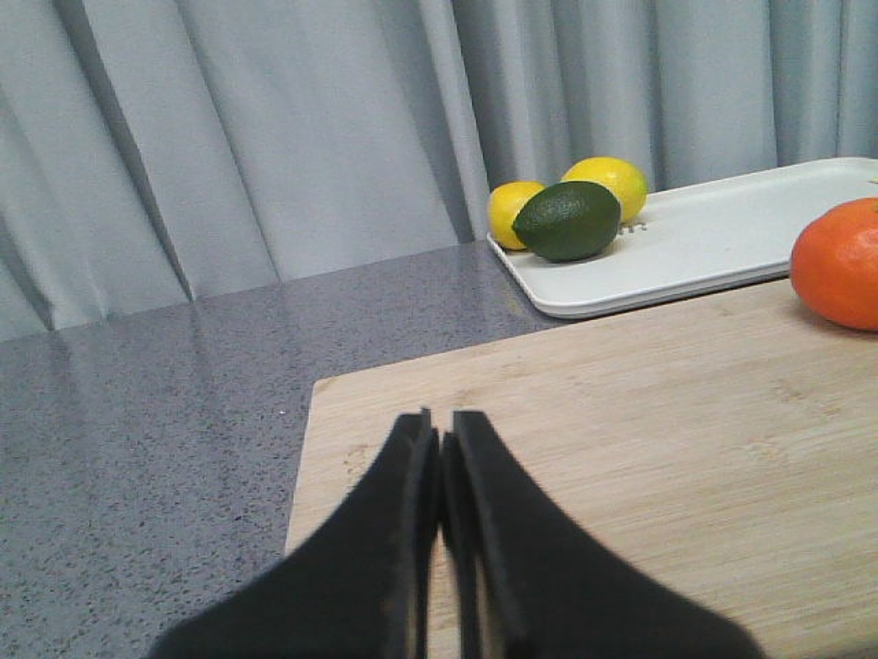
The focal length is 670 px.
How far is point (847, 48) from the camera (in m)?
0.697
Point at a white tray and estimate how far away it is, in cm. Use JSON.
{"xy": [718, 234], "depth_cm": 54.8}
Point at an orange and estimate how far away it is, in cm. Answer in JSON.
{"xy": [833, 260], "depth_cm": 31.3}
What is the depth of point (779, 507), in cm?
21.9
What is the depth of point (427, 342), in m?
0.451
